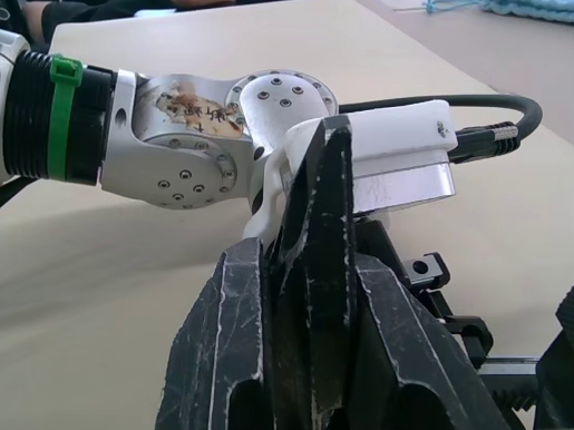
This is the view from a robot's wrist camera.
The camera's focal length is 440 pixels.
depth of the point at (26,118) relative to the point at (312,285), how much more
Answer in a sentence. Subtracting the depth of the point at (312,285) from that of the point at (26,118) gives 10.2cm.
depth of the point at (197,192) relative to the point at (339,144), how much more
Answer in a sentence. Subtracting the depth of the point at (339,144) from that of the point at (197,192) gives 14.1cm.
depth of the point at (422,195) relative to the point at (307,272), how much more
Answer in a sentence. Subtracting the depth of the point at (307,272) from that of the point at (422,195) gives 4.3cm.
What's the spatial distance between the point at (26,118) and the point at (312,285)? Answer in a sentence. The point at (26,118) and the point at (312,285) are 15.7cm apart.
